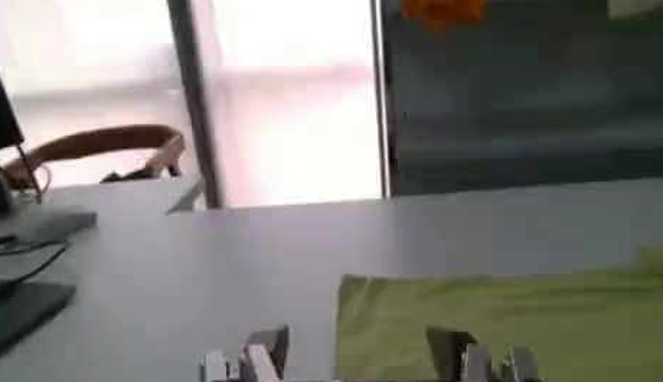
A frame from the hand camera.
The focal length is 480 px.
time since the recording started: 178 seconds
Of the surface at (x=218, y=110) and the surface at (x=52, y=332), which one is farther from the camera?
the surface at (x=218, y=110)
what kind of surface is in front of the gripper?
a plain grey tabletop
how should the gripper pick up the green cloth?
pinch an edge and lift gently
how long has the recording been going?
178 seconds
How far off is the surface at (x=399, y=299) from whoever took this picture?
16.4 in
I need to know: is the spot at (x=619, y=340) nearer the camera than the surface at (x=565, y=301) is?
yes
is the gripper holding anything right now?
no, its jaws are open and there's nothing between them being gripped.
